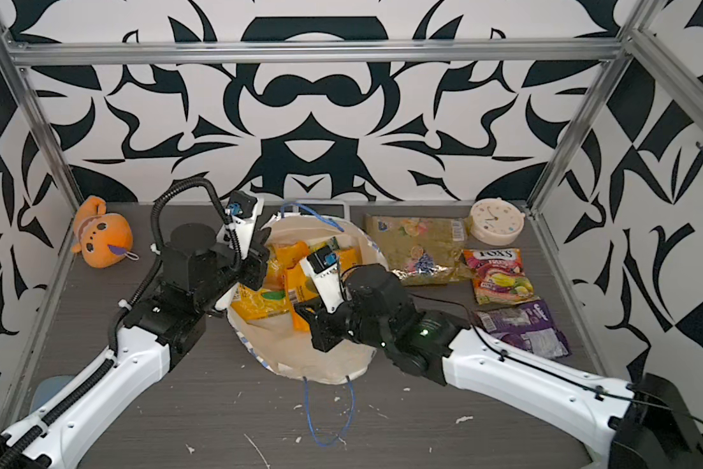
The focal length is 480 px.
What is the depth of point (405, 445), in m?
0.859
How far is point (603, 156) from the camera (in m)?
1.035
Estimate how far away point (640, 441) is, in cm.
42.0
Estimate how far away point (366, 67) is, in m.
1.007
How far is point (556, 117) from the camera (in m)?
1.088
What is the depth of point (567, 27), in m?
0.938
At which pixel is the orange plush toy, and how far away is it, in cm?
(103, 237), 105.2 cm
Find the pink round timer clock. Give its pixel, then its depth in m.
(495, 221), 1.168 m
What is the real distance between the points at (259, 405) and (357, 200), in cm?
59.2
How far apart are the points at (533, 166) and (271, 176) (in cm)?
65.0
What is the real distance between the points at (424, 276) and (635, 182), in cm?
43.3
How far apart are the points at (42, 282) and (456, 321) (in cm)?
95.1
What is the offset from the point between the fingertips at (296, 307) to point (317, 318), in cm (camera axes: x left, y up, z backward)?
-2.8, -0.4, 11.0
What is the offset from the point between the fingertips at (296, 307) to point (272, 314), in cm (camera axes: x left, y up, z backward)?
4.7, -3.7, -20.1
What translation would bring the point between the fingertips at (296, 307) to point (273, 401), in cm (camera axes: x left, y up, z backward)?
4.2, -18.8, -10.6
